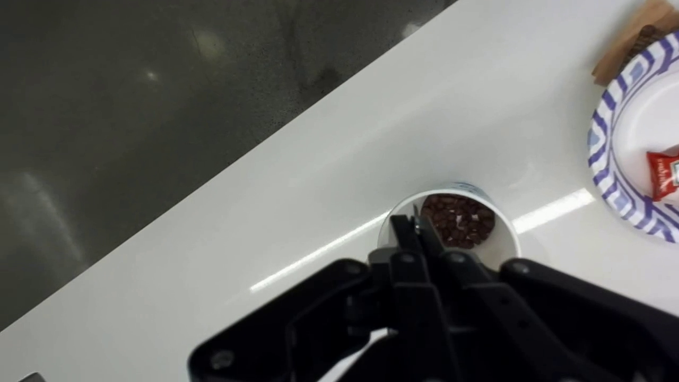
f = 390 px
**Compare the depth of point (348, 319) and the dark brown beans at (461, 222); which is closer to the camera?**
Point (348, 319).

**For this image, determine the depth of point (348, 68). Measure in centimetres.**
126.4 centimeters.

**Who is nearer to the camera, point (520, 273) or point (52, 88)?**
Point (520, 273).

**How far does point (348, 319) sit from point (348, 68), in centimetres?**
122.7 centimeters.

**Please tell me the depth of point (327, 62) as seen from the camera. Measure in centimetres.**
128.5 centimeters.

